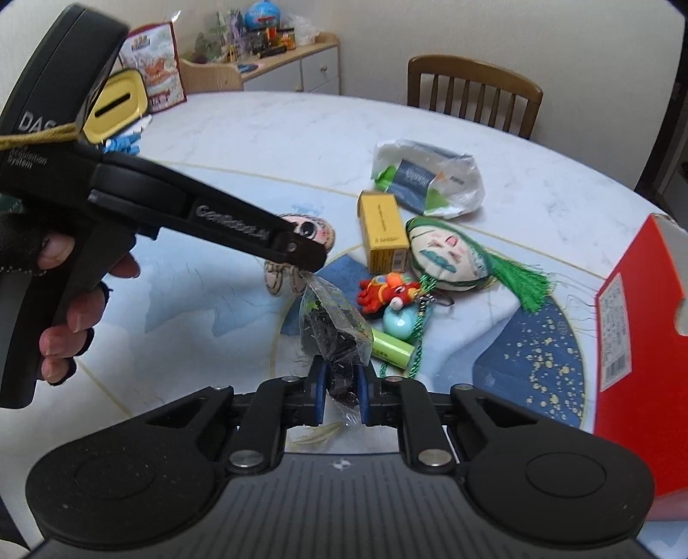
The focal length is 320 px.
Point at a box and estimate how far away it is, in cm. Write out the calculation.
Pixel: (385, 241)
Opposite edges: (362, 235), (404, 227)
Size in pixels = sqrt((404 - 362)^2 + (235 - 227)^2) = 43 px
True size: about 3.5 cm
Distance = focal length * true size / size in pixels = 320 * 3.5 / 43 = 26.0 cm
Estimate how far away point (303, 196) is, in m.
0.339
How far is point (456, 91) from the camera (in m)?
0.899
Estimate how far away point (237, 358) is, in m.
0.220
